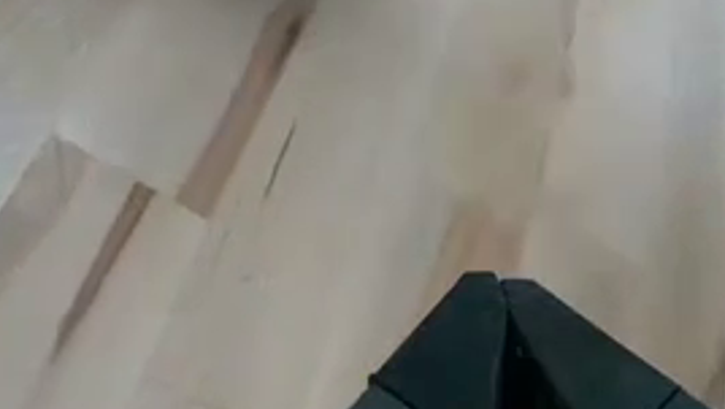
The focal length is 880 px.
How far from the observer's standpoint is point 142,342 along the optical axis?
0.660 feet

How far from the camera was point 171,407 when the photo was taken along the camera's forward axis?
0.653 feet

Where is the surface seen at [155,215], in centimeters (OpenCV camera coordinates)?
(-4.9, 0.2, 21.4)

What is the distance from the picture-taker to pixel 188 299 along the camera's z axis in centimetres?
21.0

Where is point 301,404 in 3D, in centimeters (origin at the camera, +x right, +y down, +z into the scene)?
(-1.4, 4.8, 21.4)

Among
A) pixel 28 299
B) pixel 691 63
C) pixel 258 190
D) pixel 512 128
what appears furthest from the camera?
pixel 691 63

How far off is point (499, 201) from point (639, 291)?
0.193 feet

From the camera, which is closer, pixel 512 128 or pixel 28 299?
pixel 28 299

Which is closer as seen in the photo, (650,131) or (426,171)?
(426,171)

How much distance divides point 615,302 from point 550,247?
0.093 feet

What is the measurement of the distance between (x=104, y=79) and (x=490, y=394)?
172 millimetres

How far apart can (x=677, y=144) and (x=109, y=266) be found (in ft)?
0.707

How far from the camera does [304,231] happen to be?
232 millimetres

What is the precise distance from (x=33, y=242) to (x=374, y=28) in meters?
0.123

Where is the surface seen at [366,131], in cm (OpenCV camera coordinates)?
(0.2, -2.1, 25.5)

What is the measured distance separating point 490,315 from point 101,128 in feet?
0.490

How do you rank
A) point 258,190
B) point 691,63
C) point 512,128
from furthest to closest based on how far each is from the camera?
point 691,63 > point 512,128 > point 258,190

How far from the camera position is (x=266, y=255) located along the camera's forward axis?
224 millimetres

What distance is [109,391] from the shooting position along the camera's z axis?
19.4cm

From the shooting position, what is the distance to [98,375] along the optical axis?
7.65 inches

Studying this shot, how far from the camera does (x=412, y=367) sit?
79 millimetres

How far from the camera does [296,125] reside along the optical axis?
243mm

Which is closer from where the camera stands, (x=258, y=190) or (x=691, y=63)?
(x=258, y=190)
